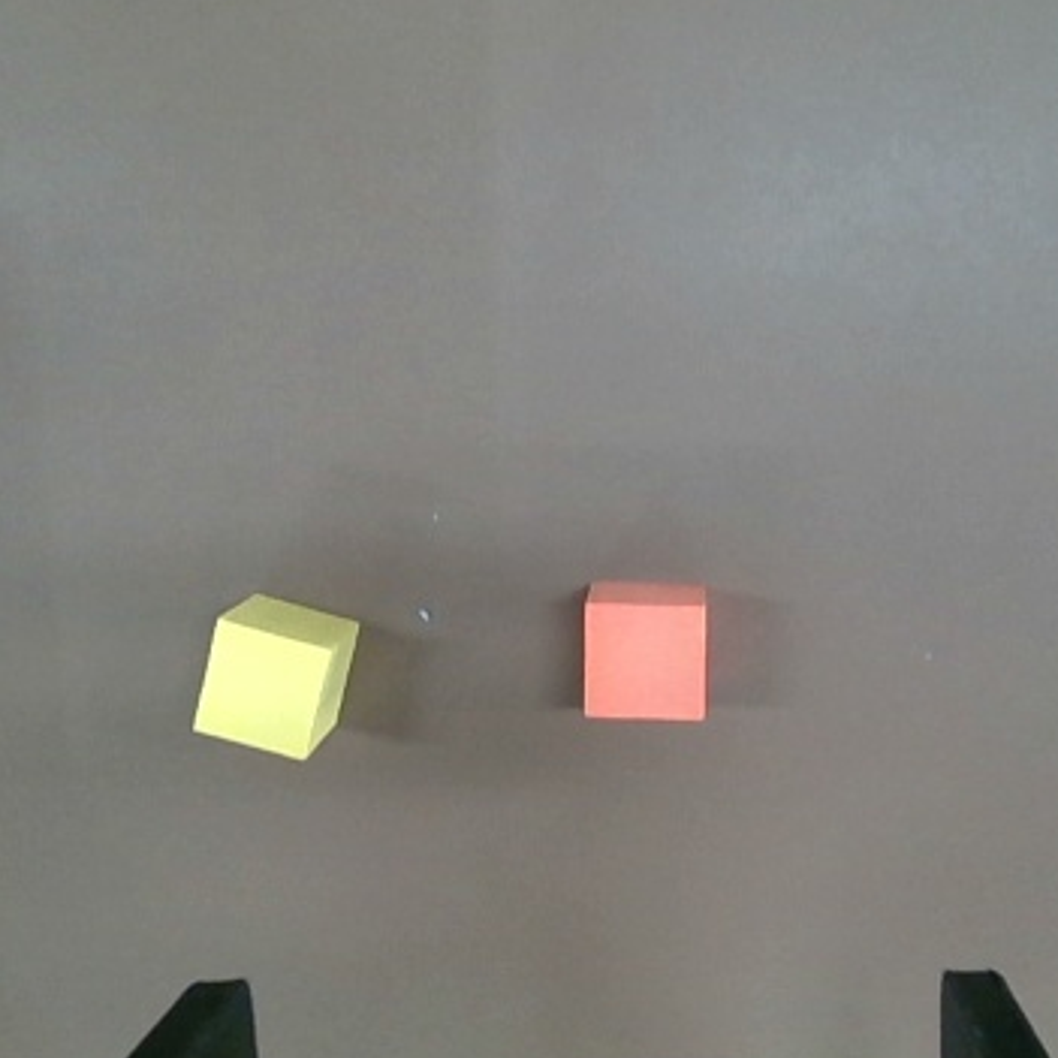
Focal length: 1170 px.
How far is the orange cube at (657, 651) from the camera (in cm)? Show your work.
True span ≈ 6.0 cm
Edge pixels: (586, 651), (703, 651)
Span in the image = 703 - 586 = 117 px
Distance = focal length · true span / span in the image = 1170 · 6.0 / 117 = 60.0 cm
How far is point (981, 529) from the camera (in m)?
0.64
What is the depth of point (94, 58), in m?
0.59
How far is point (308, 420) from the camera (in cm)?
62.9
